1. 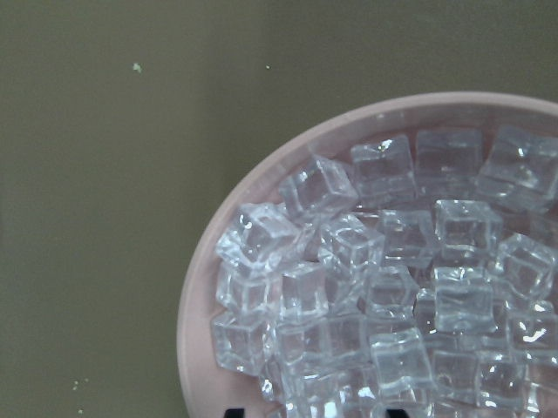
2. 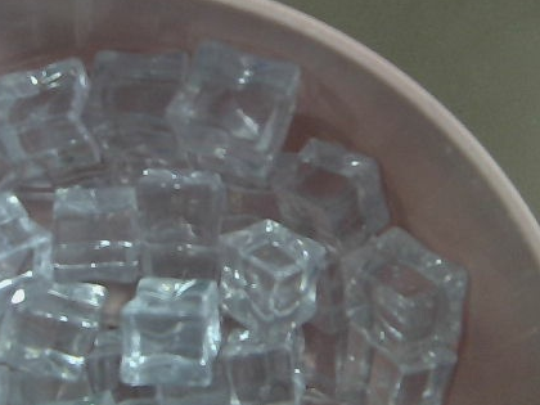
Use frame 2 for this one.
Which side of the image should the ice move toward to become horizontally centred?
right
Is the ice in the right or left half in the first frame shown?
right
